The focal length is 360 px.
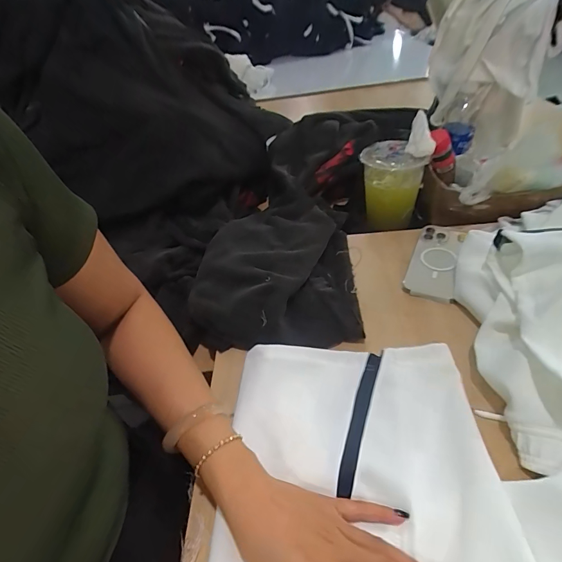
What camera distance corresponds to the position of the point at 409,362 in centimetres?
42.3

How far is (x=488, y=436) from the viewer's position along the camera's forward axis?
36.2 cm

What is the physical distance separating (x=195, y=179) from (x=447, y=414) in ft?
1.678

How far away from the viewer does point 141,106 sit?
23.24 inches

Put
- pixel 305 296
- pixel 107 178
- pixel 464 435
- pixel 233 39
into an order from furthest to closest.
pixel 233 39
pixel 107 178
pixel 305 296
pixel 464 435

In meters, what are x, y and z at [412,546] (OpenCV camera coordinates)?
(0.108, 0.217, 0.295)

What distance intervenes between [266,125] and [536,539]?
2.485 ft

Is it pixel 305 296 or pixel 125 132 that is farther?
pixel 125 132

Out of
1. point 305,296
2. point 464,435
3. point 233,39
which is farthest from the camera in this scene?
point 233,39

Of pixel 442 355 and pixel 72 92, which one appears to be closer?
pixel 442 355

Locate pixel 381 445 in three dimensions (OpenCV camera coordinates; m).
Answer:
(0.099, 0.163, 0.355)

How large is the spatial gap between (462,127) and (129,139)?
0.628m

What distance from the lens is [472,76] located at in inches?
25.71

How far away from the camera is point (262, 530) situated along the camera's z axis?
11.11 inches

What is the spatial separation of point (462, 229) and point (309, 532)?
1.684ft

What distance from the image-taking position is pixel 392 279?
0.544 metres

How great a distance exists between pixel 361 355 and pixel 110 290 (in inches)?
11.43

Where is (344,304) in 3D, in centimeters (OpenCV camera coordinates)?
(8.3, 3.1, 46.9)

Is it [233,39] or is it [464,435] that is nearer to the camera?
[464,435]

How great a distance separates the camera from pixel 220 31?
4.971 ft

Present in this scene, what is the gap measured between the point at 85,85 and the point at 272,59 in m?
1.315

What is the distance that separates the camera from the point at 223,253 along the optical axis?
53.7 centimetres

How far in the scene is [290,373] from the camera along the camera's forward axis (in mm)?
423
